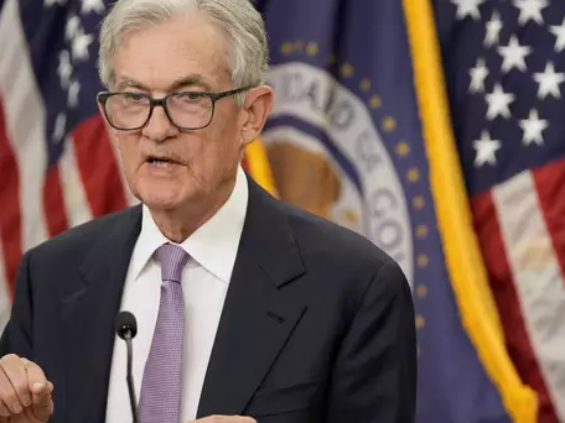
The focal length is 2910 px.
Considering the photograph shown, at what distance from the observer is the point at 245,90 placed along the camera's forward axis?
184 inches

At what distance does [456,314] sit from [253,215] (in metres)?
3.05

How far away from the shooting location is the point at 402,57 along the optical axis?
8.07 meters

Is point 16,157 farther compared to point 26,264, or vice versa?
point 16,157

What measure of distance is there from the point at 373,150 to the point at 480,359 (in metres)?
0.71

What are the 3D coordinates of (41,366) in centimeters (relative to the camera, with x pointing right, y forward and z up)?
(-40, 480, -26)

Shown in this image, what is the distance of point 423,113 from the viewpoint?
7985mm

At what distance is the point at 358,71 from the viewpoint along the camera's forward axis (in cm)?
818

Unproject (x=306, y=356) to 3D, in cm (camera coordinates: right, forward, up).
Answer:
(4, 453, -23)

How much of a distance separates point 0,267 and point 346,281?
4095 mm

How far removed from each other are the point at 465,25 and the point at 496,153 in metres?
0.38

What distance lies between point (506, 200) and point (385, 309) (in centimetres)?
337

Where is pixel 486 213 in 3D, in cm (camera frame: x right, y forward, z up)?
(56, 798, -1)

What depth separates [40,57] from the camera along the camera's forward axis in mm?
8666

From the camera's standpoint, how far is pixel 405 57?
8.07 m

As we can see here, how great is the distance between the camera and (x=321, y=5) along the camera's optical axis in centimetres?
812

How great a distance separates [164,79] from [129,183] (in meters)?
0.22

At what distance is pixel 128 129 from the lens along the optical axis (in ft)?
14.8

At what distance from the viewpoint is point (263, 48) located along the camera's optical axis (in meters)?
4.77

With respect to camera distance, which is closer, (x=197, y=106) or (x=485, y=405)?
(x=197, y=106)

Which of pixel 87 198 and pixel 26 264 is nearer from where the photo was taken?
pixel 26 264
